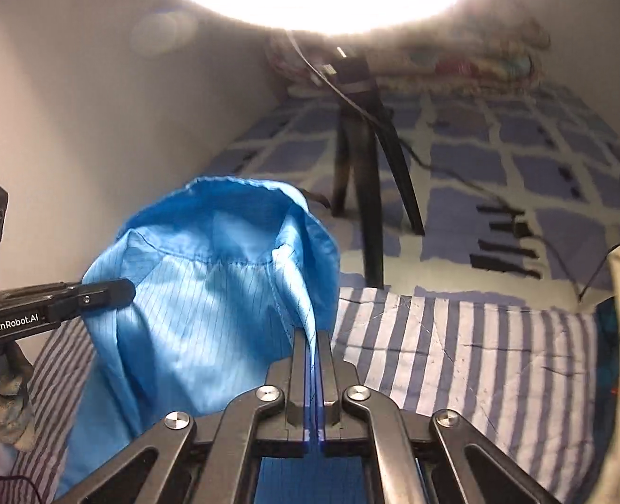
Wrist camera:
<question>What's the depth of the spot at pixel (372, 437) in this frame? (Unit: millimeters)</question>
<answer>60 mm</answer>
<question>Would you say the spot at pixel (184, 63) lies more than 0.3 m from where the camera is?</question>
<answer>yes</answer>
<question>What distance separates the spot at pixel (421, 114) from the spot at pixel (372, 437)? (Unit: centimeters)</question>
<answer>66.5 cm</answer>
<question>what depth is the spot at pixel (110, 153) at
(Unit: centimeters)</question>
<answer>42.7 cm</answer>
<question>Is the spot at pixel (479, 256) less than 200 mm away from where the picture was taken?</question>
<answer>no</answer>
